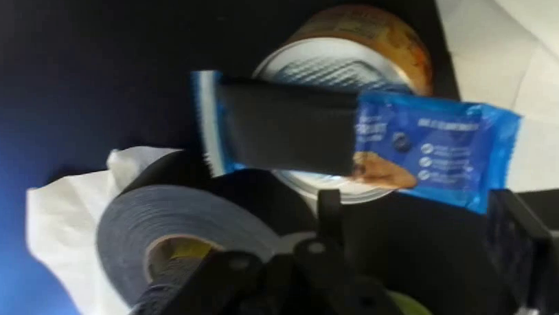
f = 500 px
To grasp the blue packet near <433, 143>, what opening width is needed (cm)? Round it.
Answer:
4 cm.
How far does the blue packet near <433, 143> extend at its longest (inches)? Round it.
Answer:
2 in.
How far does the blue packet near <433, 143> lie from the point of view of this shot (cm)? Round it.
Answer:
18 cm.
